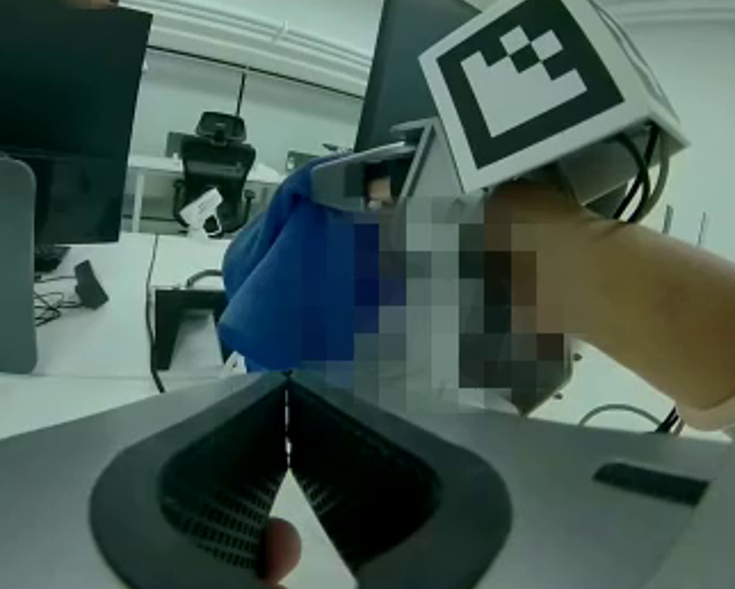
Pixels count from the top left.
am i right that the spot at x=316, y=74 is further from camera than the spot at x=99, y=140 Yes
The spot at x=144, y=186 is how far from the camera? Approx. 2.41 meters
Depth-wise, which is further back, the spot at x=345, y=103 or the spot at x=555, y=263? The spot at x=345, y=103
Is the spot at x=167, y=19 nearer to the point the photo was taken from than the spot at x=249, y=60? Yes
